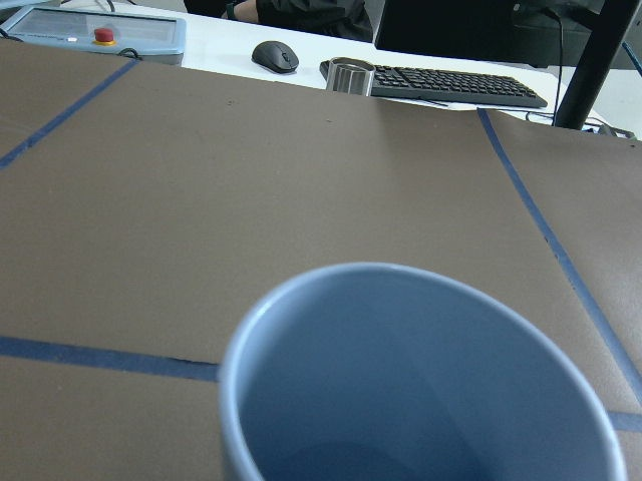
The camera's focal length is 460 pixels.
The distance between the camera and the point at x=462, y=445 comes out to 12.9cm.
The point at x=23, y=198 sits 29.4cm from the camera.
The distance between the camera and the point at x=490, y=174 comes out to 42.3cm.
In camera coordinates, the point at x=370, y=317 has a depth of 12.0cm.
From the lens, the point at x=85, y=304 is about 23.3cm away.
